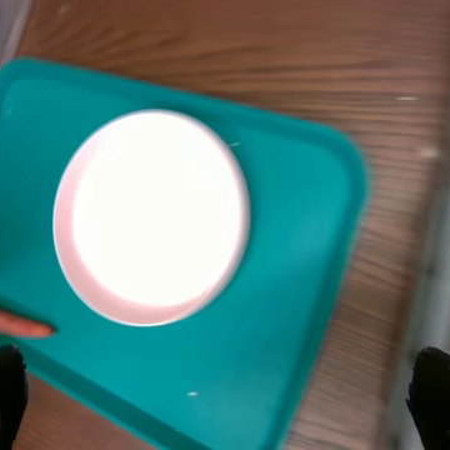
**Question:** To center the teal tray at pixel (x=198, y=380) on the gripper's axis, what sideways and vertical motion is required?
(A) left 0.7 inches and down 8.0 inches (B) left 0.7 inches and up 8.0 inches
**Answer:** A

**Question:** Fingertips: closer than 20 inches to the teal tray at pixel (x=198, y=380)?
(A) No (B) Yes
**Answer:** B

